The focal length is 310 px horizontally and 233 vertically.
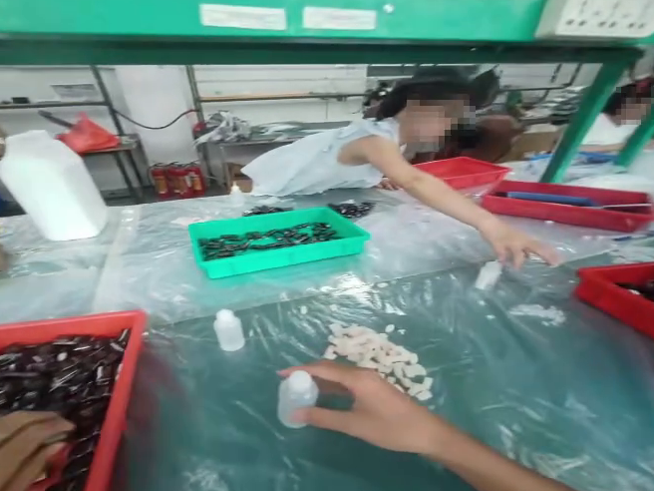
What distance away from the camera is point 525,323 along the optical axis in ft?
1.658

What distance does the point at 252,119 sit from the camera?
2.651 m

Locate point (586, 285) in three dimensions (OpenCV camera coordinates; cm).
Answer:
(41.9, 9.1, 55.7)

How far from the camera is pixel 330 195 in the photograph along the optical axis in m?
1.105

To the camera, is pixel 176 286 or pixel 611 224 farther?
pixel 611 224

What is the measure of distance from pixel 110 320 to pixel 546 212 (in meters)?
1.075

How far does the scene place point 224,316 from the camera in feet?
1.297

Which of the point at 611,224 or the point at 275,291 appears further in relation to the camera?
the point at 611,224

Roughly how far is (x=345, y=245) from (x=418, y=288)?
188 millimetres

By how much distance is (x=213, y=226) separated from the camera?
2.680 ft

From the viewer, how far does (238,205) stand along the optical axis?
3.195 ft

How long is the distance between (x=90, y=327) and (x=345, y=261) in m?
0.464

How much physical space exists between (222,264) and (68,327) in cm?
27.3

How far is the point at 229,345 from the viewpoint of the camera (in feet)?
1.359

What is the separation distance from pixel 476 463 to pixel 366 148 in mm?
841

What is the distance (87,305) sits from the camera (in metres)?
0.493

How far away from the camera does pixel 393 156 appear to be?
79.1 centimetres

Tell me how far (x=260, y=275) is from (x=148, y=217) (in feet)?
1.689

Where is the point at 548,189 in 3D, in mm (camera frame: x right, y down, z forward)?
(680, -227, 1078)

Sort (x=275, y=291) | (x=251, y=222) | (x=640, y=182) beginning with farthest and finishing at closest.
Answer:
(x=640, y=182), (x=251, y=222), (x=275, y=291)

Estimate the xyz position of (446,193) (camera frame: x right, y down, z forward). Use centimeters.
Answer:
(25.0, -14.3, 71.6)

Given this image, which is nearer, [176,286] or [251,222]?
[176,286]

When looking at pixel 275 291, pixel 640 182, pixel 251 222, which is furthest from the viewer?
pixel 640 182
